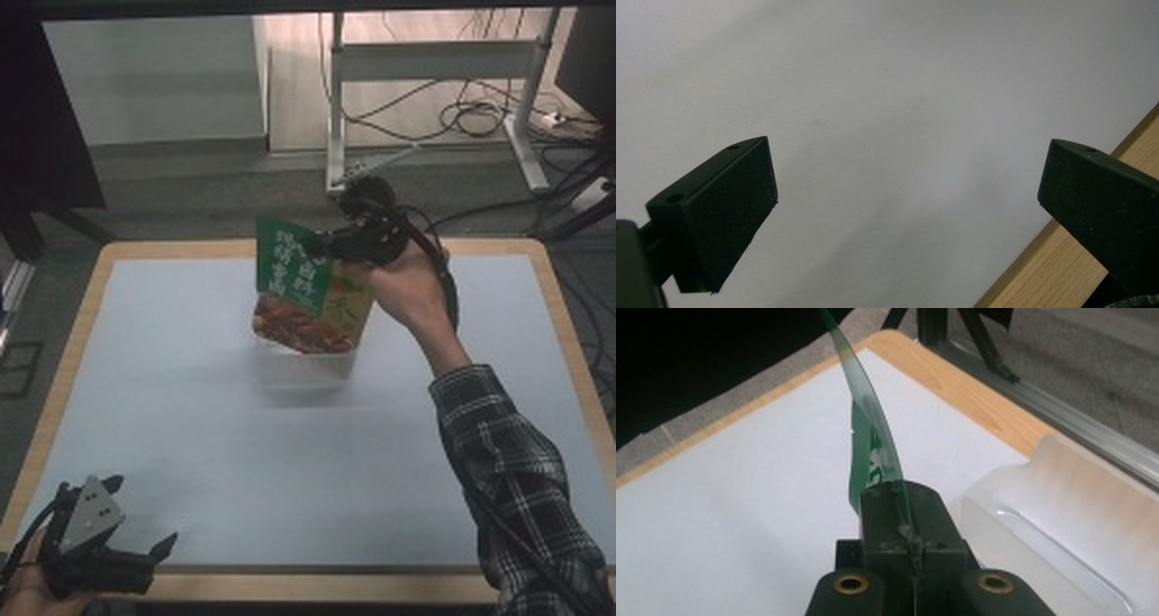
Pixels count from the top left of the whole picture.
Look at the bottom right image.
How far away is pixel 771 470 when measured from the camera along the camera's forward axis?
1.359 ft

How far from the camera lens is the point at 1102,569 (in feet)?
1.017

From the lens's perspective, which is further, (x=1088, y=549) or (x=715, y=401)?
(x=715, y=401)

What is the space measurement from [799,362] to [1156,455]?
1.131 m

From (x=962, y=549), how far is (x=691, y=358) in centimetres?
130.7

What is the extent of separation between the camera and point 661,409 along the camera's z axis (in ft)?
4.009

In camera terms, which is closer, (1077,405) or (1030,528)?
(1030,528)

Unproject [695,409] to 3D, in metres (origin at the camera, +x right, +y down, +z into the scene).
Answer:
(-0.649, -0.179, 1.389)

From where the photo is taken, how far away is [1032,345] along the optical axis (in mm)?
1547

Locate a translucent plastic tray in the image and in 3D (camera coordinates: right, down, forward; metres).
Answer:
(1092, 538), at (0.148, 0.055, 0.309)

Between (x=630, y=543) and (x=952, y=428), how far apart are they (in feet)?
1.085

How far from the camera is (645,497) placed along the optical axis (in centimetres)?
40.8

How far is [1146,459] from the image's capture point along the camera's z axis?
1179mm

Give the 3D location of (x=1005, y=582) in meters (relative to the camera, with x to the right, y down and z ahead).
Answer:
(0.020, 0.020, 0.070)

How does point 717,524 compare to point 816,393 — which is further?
point 816,393

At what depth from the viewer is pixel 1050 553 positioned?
32.2 cm

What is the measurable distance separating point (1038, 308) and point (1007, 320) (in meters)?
0.402

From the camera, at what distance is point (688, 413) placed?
54.46 inches
